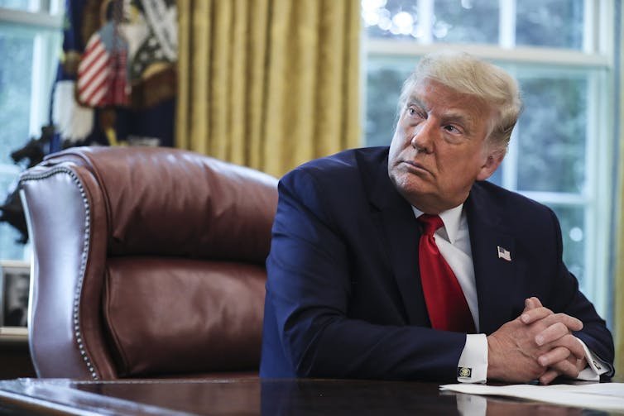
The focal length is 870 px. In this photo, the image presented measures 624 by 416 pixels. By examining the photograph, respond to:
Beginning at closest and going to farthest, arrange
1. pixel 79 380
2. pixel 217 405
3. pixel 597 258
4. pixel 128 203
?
pixel 217 405, pixel 79 380, pixel 128 203, pixel 597 258

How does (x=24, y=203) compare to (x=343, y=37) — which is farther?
(x=343, y=37)

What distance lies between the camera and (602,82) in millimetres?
4488

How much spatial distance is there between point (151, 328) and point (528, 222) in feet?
3.11

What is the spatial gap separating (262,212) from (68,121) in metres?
1.29

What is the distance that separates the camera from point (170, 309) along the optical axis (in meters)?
2.19

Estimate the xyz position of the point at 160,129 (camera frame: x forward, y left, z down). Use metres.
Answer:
(3.60, 0.63, -0.33)

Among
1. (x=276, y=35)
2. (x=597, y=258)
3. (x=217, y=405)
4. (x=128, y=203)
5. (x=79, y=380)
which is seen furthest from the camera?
(x=597, y=258)

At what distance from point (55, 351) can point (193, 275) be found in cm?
45

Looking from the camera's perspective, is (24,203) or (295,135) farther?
(295,135)

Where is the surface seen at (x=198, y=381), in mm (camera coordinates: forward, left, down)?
(1173, 153, 234)

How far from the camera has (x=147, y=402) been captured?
2.85 ft

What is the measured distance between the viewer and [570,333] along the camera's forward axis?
1737 millimetres

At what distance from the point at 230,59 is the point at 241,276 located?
158 cm

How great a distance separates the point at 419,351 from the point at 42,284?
0.98 meters

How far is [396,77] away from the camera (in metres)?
4.39

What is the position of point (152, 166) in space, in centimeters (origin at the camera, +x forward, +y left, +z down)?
(230, 42, -11)

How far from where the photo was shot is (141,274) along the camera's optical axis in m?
2.17

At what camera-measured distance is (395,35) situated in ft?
14.2

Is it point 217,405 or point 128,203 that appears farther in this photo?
point 128,203

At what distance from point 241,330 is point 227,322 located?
5 centimetres

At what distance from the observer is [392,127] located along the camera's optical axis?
173 inches

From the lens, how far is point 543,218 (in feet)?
7.03
